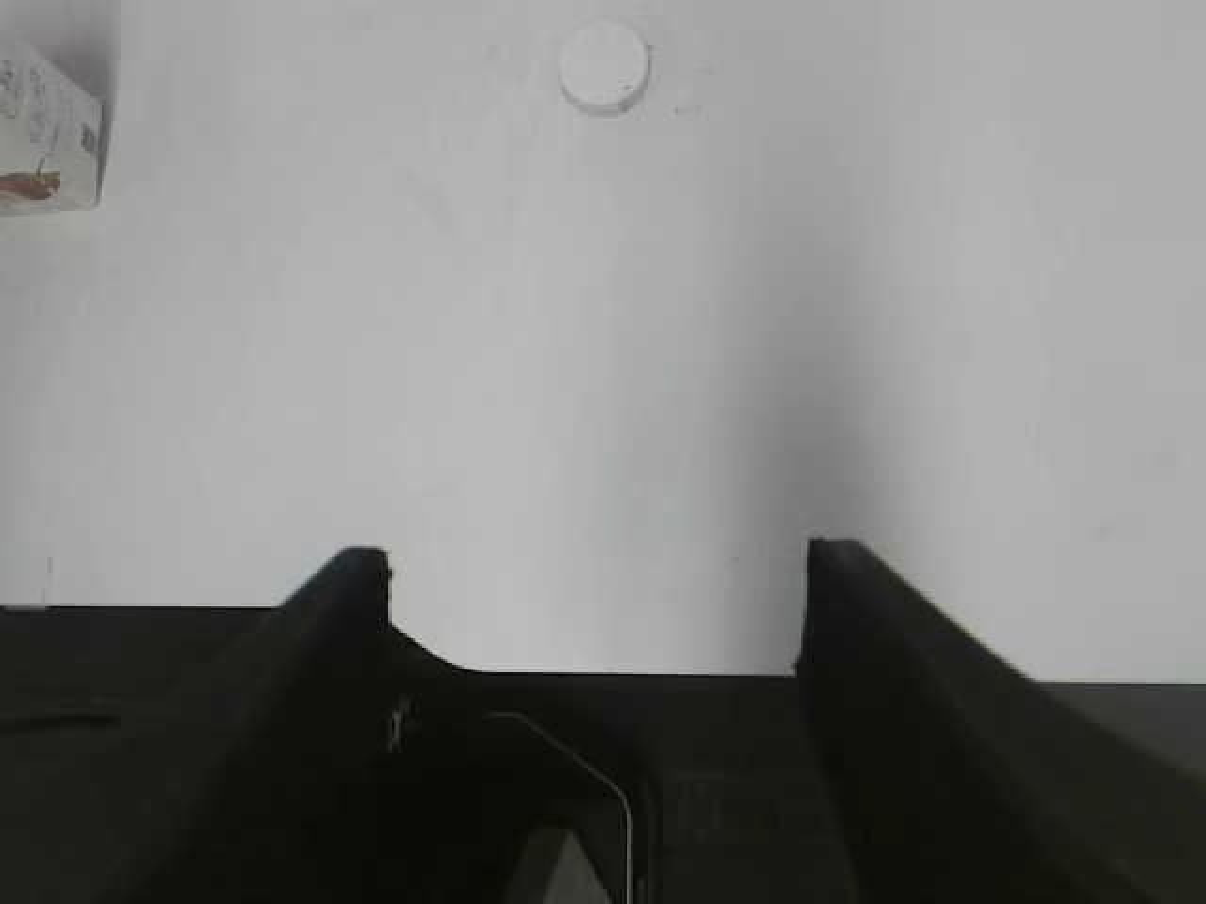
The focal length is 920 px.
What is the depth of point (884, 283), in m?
0.374
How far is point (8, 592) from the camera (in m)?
0.393
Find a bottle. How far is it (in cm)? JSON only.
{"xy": [46, 134], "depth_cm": 37.5}
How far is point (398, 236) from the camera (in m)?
0.399
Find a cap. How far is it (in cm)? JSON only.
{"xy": [605, 66], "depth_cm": 39.8}
